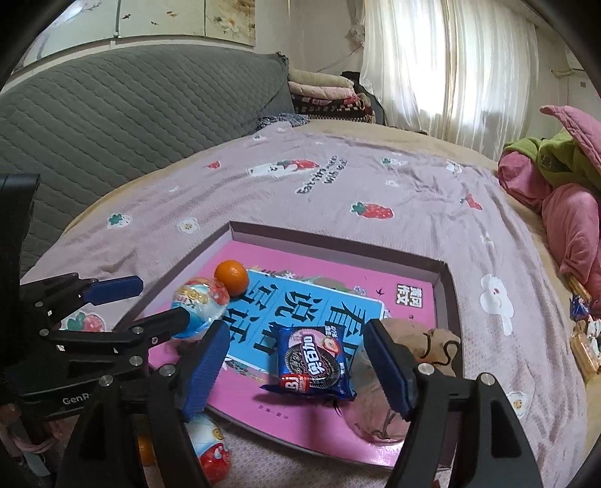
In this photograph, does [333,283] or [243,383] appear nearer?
[243,383]

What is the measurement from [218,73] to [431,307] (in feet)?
4.208

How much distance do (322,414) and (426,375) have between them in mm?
111

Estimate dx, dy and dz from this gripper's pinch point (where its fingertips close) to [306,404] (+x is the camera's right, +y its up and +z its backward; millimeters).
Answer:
(5, -72, -24)

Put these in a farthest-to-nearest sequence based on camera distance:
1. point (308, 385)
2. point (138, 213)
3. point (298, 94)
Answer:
point (298, 94)
point (138, 213)
point (308, 385)

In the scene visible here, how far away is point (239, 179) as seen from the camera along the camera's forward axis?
0.499 meters

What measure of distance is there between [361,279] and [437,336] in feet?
0.434

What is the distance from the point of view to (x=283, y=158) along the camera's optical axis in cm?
60.6

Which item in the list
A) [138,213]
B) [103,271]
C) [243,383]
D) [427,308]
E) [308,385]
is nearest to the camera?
[308,385]

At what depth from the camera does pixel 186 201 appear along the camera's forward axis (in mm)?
430

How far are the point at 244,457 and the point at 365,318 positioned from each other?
168 mm

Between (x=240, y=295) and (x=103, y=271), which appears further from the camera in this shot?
(x=103, y=271)

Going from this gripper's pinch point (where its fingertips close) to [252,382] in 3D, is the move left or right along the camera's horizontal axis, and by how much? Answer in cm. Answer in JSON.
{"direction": "left", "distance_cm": 3.8}

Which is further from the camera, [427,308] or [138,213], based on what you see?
[138,213]

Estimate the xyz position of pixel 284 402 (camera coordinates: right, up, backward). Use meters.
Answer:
(-0.011, -0.108, -0.155)

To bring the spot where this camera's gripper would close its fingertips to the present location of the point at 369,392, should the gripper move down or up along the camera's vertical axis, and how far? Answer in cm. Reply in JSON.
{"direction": "down", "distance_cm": 5.2}

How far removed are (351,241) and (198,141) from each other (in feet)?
2.961

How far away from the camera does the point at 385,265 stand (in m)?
0.269

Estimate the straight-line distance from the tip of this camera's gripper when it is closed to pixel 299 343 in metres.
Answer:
0.047

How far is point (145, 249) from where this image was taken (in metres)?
0.308

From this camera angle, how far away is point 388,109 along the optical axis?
195.1cm

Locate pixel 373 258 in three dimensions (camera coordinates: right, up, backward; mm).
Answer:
(93, 5, -275)

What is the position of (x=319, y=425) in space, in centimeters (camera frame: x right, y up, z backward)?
(1.6, -12.0, -13.8)

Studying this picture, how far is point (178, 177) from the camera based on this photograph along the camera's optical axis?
55.4 cm

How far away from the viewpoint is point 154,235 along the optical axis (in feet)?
1.111

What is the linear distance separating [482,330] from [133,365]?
306mm

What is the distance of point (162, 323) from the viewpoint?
12.3 centimetres
